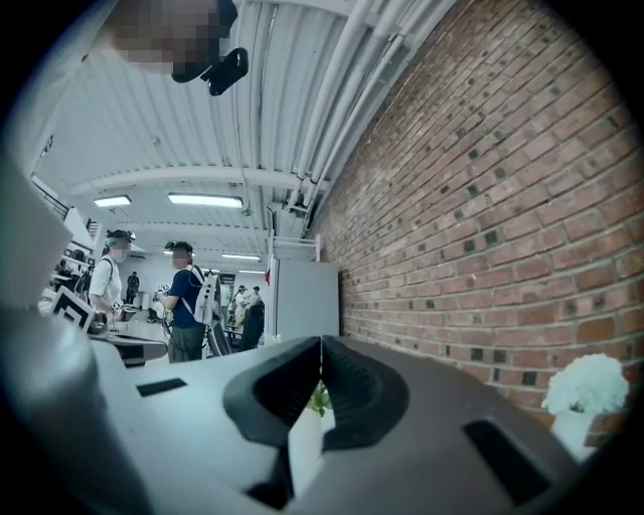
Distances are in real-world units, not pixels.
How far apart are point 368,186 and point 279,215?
185.3 cm

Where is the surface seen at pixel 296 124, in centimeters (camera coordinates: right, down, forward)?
(-27.1, -141.6, 126.9)

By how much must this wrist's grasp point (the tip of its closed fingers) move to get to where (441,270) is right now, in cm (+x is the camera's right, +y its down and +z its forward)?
(45.1, -1.1, 37.3)

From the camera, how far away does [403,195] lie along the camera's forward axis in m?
0.68

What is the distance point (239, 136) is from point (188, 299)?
1.75 metres

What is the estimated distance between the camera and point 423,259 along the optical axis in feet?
1.85

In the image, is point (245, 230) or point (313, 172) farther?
point (245, 230)

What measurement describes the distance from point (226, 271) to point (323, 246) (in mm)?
3094

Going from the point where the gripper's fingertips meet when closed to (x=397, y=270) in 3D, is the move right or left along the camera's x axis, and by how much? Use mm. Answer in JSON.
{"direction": "right", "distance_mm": 382}

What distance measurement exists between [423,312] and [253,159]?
7.334ft

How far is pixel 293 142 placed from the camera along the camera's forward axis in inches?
58.19

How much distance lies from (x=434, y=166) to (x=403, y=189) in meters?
0.20

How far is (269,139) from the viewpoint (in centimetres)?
141.6

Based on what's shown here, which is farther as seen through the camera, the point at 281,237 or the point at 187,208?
the point at 187,208

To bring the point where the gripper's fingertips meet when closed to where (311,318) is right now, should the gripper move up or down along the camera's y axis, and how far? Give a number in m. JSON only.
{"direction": "down", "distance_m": 0.386}

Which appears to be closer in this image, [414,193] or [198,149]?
[414,193]

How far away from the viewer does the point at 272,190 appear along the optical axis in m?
2.25

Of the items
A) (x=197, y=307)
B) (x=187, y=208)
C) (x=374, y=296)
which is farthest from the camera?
(x=187, y=208)

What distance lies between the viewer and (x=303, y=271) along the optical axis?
45.15 inches

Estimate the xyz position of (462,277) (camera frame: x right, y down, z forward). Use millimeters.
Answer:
(468, 61, 397)

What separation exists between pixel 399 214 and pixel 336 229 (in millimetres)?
863

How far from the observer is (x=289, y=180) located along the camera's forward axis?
1878 mm

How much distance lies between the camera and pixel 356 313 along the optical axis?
102.7 centimetres

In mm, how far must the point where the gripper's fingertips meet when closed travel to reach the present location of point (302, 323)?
1031

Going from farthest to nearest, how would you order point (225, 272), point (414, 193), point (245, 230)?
point (225, 272) > point (245, 230) > point (414, 193)

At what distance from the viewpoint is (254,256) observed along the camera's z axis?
3.67 meters

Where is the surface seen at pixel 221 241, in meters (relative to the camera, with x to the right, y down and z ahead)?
(-2.579, -0.438, 3.471)
